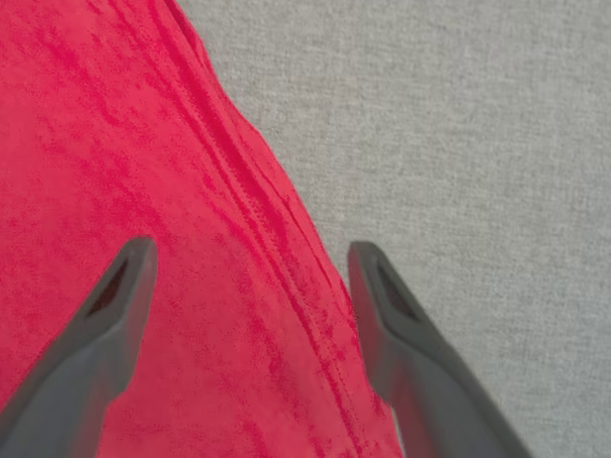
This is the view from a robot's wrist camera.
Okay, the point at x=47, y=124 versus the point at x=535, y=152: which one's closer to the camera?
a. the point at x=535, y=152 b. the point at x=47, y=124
b

